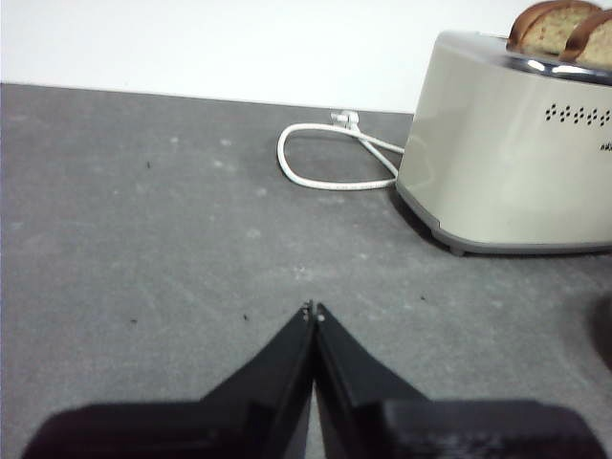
**From where this photo was taken, how far away is the toaster at pixel <507, 166>?
A: 9.1 inches B: 14.2 inches**
B: 14.2 inches

**For alignment with the bread at pixel <542, 29>, is a left correction of the hand required?
A: No B: Yes**
A: No

**need the TCP aimed at the bread at pixel <542, 29>, camera frame up or down?
A: down B: up**
B: up

**Quick one: lateral offset from the jaws to the toaster at pixel <507, 166>?
A: left 6.3 inches B: right 6.3 inches**
B: right 6.3 inches

